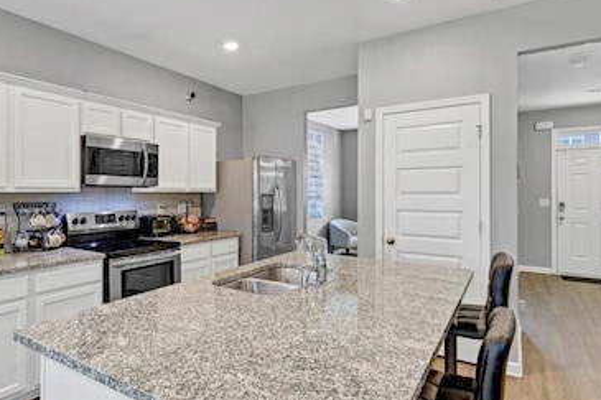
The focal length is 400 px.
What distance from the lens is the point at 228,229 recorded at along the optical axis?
4626 mm

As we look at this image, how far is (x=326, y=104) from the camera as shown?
16.7ft

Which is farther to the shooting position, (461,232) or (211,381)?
(461,232)

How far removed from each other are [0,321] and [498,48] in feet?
13.1

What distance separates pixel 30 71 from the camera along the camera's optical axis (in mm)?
2845

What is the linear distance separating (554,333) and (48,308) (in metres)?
4.55

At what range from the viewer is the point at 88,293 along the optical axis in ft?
8.61

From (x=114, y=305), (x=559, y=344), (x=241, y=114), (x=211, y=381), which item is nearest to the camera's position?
(x=211, y=381)

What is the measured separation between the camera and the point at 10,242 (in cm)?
270

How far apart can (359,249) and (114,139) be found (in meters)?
2.43

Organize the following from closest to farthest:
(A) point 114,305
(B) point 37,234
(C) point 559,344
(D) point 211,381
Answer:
(D) point 211,381 < (A) point 114,305 < (B) point 37,234 < (C) point 559,344

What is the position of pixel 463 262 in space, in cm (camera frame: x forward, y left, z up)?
(358, -124, -49)

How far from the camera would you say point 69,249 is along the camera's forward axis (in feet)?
9.37

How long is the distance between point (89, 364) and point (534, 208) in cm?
785

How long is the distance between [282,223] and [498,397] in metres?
3.70

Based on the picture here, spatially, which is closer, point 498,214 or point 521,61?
point 498,214

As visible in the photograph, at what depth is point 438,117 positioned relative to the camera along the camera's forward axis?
3.62 metres

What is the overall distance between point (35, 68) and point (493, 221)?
385 centimetres

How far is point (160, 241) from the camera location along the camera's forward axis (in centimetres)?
354

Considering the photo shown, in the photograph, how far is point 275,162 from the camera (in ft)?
15.7

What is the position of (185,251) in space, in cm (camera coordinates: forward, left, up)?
(356, 108, -46)

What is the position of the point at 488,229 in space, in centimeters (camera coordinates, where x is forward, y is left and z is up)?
(348, -139, -22)

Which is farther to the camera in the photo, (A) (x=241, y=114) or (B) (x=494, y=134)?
(A) (x=241, y=114)
